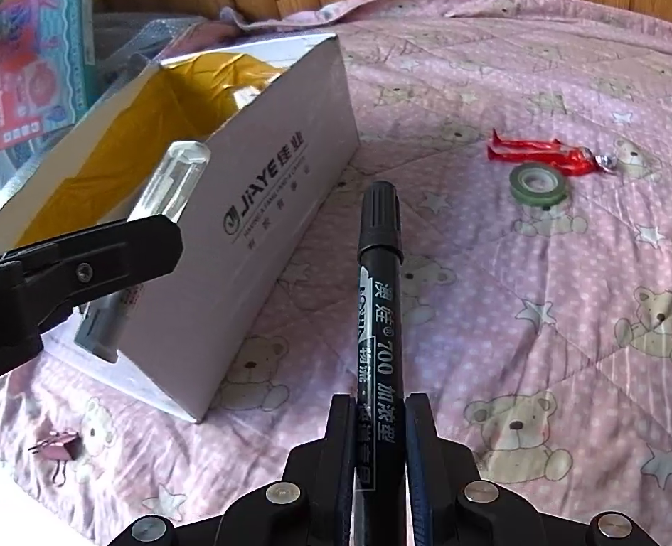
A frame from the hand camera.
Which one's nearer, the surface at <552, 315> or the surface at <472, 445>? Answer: the surface at <472, 445>
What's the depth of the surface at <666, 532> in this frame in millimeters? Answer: 145 mm
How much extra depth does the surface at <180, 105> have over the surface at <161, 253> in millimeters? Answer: 340 mm
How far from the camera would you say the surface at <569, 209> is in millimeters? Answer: 310 mm
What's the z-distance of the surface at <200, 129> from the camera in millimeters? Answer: 488 mm
